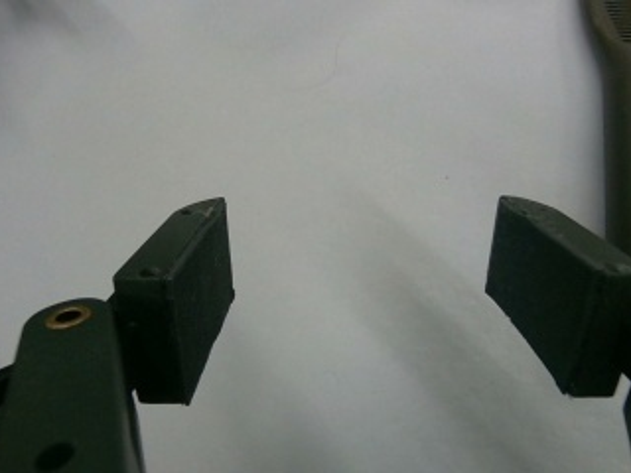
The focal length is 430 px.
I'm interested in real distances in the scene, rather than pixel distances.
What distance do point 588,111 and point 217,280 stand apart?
0.155 metres

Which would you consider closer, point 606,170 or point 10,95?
point 606,170

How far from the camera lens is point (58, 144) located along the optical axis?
0.240 meters

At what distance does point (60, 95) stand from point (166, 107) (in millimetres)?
83

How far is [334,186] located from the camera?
0.580ft

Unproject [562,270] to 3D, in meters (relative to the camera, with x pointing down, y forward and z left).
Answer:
(0.007, 0.079, -0.047)

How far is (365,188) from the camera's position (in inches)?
6.76

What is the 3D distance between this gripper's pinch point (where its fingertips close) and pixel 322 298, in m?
0.046

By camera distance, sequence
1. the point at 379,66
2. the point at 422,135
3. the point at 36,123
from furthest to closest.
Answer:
the point at 36,123, the point at 379,66, the point at 422,135

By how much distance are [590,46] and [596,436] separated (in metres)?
0.154

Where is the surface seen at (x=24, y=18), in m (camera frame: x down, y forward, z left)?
(-0.159, 0.318, 0.212)

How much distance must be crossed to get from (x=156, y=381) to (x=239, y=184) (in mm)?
124

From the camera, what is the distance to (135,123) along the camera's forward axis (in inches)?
9.08

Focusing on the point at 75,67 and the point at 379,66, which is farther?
the point at 75,67

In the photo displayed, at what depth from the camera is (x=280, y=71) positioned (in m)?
0.218

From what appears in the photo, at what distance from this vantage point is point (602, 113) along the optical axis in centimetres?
16.0

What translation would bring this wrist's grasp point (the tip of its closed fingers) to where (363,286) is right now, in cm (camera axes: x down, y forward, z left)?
(0.9, 4.1, -0.5)

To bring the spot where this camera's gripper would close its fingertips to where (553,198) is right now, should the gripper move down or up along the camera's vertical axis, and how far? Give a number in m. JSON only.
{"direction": "up", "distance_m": 0.022}

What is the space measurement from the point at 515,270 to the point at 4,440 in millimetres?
93

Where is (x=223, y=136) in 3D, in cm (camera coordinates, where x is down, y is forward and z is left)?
(-4.8, 20.8, 4.4)

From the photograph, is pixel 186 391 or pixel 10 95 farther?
pixel 10 95

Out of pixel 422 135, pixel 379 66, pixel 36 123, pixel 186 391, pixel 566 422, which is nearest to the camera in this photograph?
pixel 186 391

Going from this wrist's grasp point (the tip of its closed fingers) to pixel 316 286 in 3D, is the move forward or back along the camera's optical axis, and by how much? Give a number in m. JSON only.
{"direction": "forward", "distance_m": 0.046}

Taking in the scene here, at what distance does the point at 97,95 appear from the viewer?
25.2 centimetres

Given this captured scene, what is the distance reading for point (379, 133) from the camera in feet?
0.601

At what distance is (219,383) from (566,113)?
166 millimetres

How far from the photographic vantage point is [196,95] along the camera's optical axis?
0.746 feet
